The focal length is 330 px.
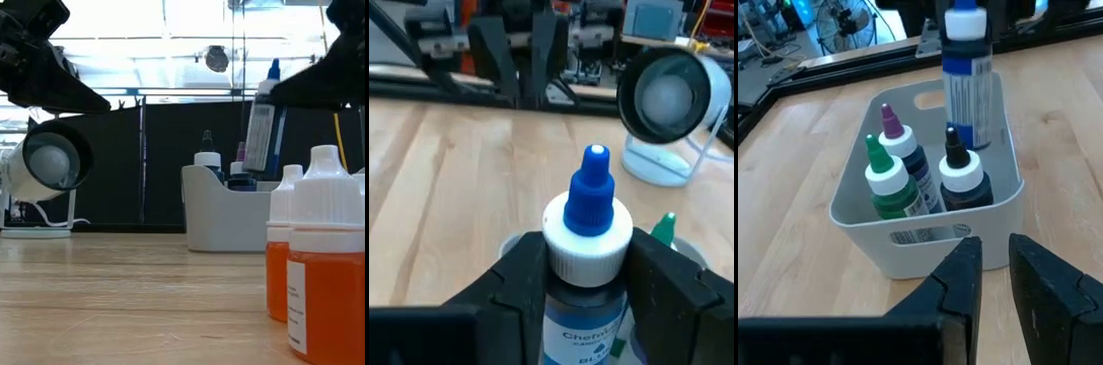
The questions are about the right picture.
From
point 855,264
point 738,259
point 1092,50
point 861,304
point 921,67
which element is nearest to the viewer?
point 861,304

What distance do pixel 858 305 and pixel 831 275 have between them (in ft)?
0.15

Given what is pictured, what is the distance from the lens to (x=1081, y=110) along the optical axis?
0.37 meters

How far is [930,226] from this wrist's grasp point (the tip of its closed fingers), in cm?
10.6

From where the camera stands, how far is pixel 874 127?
1.104 ft

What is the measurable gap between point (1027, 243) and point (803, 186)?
0.37 meters

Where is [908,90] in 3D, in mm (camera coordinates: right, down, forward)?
(-11, -97, 353)

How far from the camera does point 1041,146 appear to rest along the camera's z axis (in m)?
0.35

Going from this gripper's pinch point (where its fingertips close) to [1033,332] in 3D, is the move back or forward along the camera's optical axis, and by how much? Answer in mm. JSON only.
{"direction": "back", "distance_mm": 29}

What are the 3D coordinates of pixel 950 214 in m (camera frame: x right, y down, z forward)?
(0.019, 0.020, 0.204)

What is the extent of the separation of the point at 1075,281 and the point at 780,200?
15.45 inches

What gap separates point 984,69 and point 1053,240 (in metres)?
0.15

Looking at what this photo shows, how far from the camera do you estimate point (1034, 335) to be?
0.08 meters

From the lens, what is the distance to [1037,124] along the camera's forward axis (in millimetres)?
378

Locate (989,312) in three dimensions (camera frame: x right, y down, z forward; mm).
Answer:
(50, 94, 232)

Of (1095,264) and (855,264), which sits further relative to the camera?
(855,264)

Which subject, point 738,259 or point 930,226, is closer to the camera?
point 930,226

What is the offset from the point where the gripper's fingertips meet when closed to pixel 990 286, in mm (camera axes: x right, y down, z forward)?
(30, 59, 139)

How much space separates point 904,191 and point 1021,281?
15.0 centimetres

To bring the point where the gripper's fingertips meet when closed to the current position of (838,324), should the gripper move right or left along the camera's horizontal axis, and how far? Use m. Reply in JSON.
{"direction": "left", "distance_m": 0.033}

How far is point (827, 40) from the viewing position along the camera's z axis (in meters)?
3.22

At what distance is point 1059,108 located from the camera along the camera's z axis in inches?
15.34

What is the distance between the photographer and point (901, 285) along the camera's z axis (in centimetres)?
27.2

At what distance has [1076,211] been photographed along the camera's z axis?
272 mm

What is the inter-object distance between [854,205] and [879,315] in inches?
3.43

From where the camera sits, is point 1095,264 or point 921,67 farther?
point 921,67

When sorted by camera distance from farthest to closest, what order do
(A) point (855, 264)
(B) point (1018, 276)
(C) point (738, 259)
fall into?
1. (C) point (738, 259)
2. (A) point (855, 264)
3. (B) point (1018, 276)
